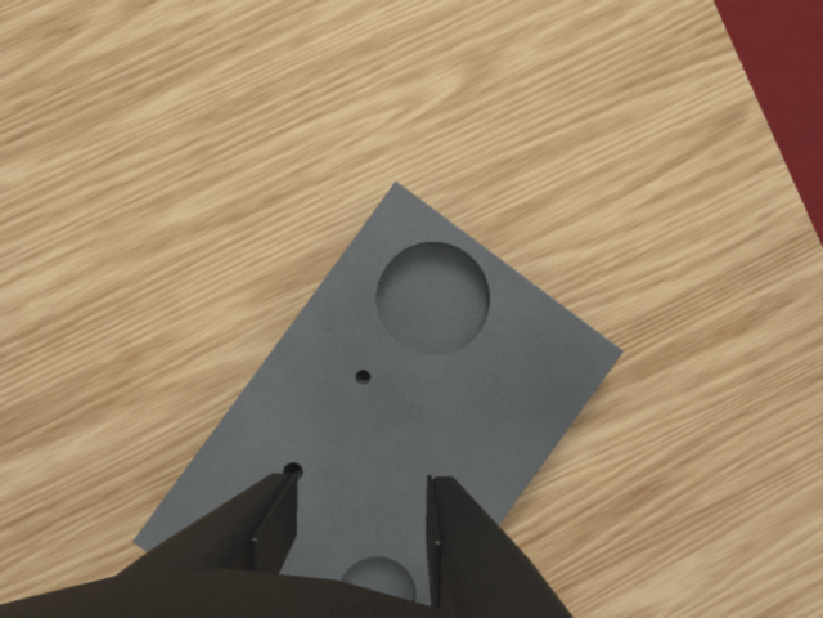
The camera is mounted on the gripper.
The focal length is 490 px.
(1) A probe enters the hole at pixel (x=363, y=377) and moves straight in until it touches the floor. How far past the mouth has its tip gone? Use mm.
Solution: 9 mm
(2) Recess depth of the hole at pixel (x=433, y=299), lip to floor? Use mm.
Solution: 6 mm
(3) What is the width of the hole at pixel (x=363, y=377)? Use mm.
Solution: 5 mm
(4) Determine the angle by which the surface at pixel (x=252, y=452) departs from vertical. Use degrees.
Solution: 90 deg
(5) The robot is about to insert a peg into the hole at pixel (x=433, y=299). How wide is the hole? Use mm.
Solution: 38 mm
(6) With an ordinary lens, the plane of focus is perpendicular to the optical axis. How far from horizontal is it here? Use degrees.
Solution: 4 deg
